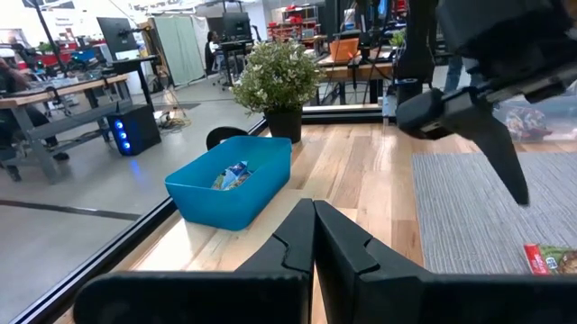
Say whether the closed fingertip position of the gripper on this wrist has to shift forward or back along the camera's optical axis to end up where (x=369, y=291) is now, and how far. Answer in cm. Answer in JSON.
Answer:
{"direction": "back", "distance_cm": 5.6}

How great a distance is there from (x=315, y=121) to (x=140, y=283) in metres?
0.789

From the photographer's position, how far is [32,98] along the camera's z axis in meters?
2.474

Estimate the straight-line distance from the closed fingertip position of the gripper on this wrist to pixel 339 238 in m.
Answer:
0.036

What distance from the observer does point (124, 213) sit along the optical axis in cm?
216.6

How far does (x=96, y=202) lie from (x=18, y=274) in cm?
79.0

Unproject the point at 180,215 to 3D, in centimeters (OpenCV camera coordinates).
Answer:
(-17.1, 7.9, 45.1)

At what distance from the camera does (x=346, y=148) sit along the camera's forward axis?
2.007ft

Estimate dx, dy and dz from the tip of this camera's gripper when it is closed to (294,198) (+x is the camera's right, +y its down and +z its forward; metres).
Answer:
(-0.005, 0.033, 0.346)

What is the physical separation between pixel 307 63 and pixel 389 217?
362 mm

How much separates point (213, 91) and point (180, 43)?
120.1 centimetres

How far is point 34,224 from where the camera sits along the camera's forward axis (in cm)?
218.7

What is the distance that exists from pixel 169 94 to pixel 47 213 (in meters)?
3.238

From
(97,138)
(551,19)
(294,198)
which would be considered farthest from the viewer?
(97,138)

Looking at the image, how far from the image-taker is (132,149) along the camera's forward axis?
129.89 inches

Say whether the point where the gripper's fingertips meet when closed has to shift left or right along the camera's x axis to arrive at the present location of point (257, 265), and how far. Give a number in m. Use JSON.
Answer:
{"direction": "left", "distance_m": 0.017}

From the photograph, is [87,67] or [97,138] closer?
[87,67]

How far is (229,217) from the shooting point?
39.0 cm

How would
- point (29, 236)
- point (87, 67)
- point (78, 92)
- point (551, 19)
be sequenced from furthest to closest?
point (87, 67) > point (78, 92) > point (29, 236) > point (551, 19)

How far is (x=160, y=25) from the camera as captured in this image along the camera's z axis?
423.0 cm

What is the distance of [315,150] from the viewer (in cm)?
62.3

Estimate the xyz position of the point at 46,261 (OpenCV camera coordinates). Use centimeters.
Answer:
(-148.8, 58.9, 175.7)

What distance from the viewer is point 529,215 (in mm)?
350

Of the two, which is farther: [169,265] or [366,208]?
[366,208]

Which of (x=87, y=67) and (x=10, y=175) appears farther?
(x=87, y=67)

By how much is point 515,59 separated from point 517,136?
0.415m

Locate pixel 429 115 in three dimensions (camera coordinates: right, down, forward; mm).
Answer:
(118, -42, 247)
